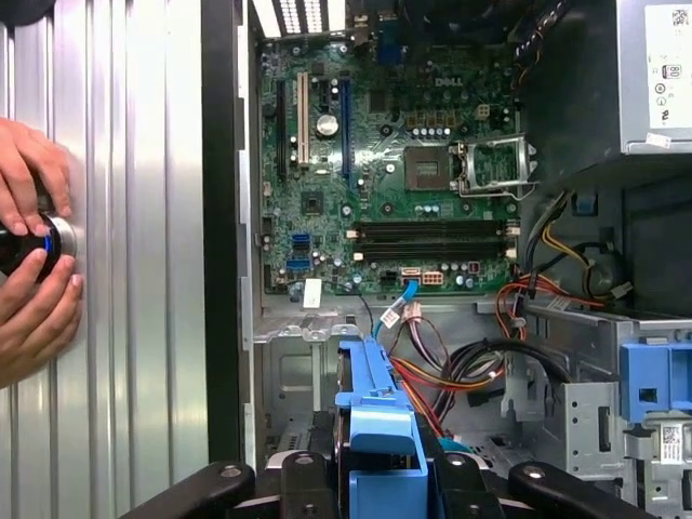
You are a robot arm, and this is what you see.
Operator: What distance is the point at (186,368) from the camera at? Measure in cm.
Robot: That's 42.4cm.
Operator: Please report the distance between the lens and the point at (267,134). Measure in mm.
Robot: 407mm.
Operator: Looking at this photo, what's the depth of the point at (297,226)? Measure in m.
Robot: Estimated at 0.405m.
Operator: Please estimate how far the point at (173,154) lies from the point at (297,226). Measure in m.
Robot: Looks like 0.148m.
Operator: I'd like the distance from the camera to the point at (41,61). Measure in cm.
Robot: Somewhere near 42.4cm.
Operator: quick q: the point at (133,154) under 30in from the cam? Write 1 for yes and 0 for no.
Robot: 1
